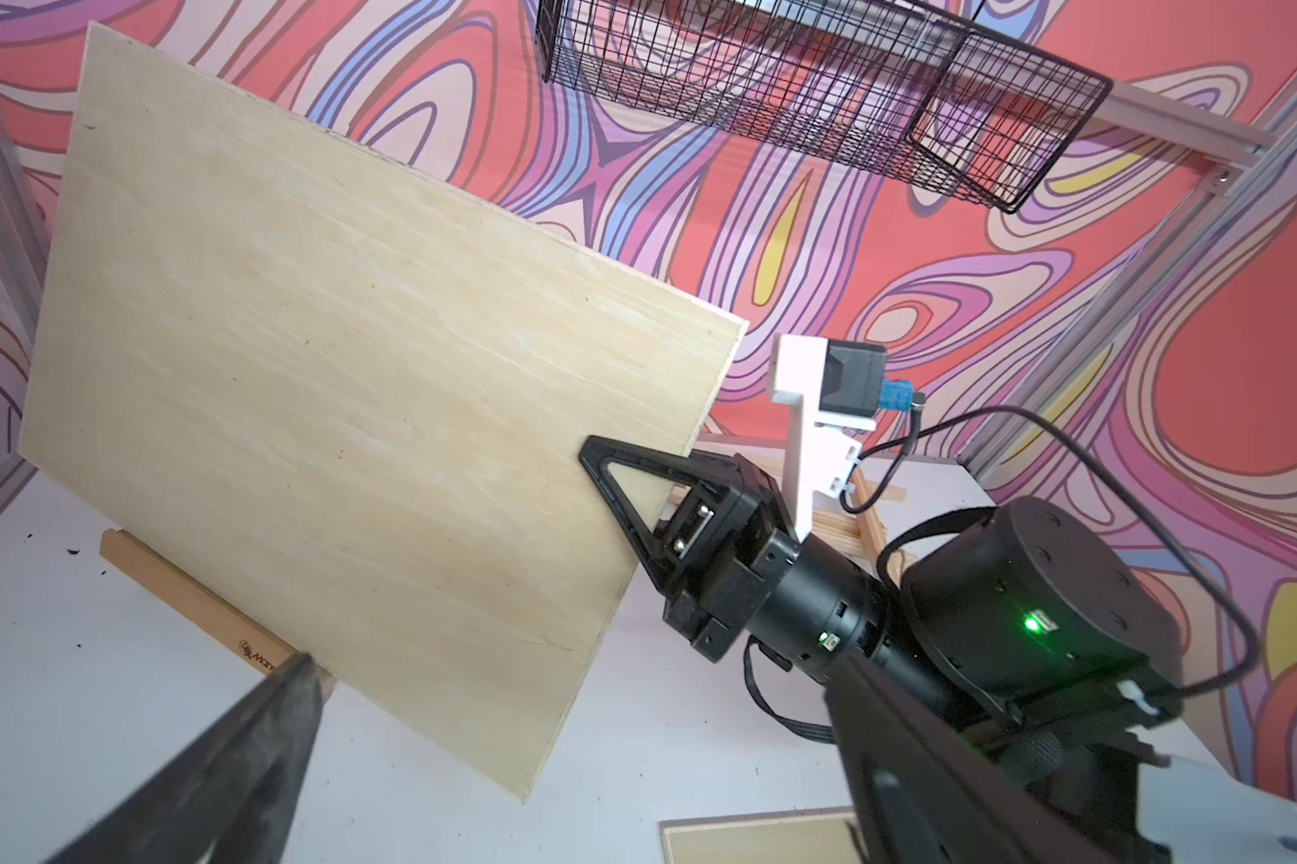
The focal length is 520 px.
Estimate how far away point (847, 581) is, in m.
0.245
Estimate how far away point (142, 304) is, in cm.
30.3
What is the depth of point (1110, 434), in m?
0.669
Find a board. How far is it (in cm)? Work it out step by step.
Location: (334, 364)
Opposite edges: (45, 289), (632, 558)
Apparent size = √((632 - 45)² + (558 - 289)²) = 646 px
Actual size ≈ 38.5 cm
Distance = focal length · actual size / apparent size = 520 · 38.5 / 646 = 31.0 cm
